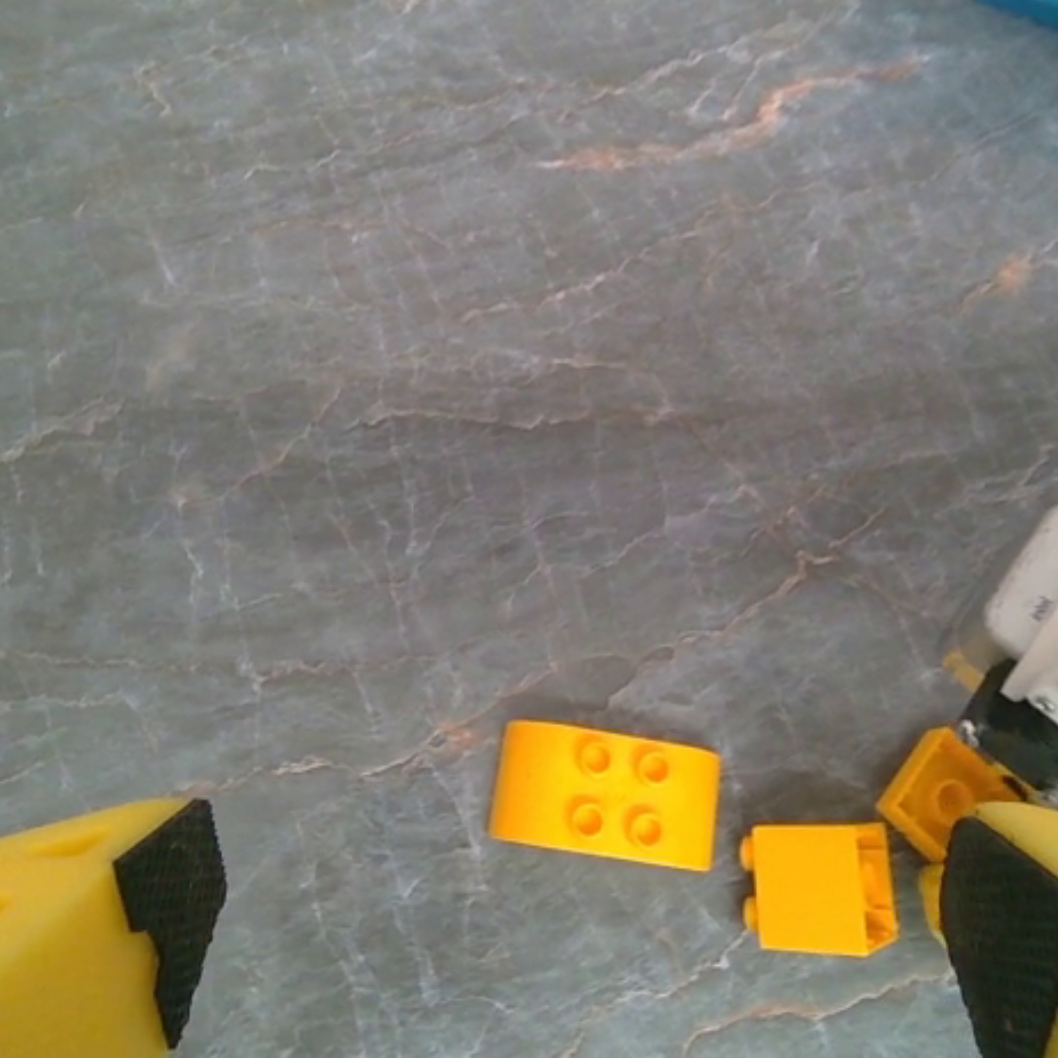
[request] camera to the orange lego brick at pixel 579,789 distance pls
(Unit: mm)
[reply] 239
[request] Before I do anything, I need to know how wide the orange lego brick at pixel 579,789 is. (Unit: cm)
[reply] 3.2
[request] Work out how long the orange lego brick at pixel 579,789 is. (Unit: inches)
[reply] 2.3
